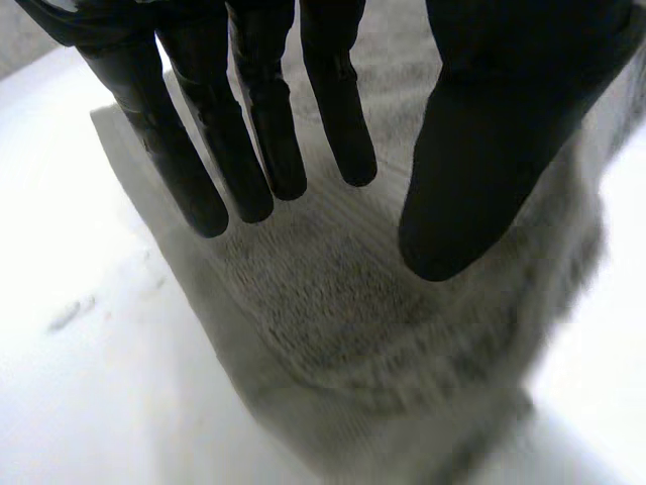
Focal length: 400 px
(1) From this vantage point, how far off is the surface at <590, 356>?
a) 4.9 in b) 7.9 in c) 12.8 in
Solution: a
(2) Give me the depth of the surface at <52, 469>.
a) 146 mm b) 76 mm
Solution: a
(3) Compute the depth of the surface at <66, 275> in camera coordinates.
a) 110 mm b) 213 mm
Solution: b
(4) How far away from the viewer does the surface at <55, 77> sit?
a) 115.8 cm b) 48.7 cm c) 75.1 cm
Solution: b
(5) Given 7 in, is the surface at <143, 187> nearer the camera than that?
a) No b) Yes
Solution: a
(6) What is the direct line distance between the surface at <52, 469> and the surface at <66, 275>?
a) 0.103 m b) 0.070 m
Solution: a
